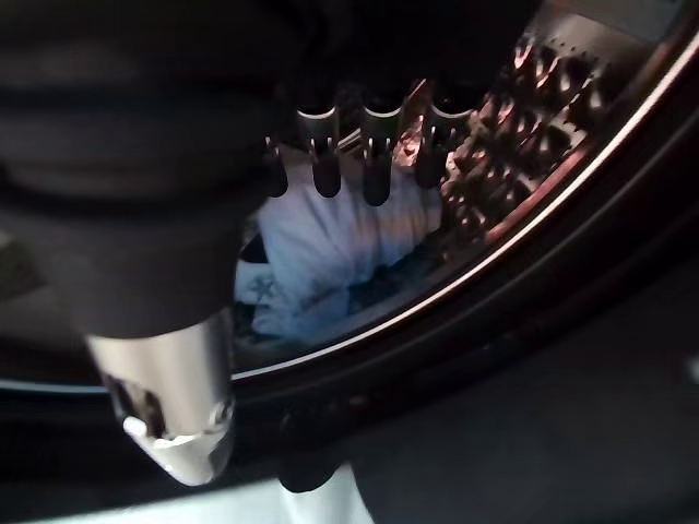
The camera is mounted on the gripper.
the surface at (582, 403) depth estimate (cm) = 11
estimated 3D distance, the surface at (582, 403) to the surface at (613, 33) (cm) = 15
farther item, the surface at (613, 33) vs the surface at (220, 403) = surface at (613, 33)
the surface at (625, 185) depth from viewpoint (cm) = 11
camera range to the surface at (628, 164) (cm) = 10
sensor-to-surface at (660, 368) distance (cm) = 11
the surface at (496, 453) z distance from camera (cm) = 12
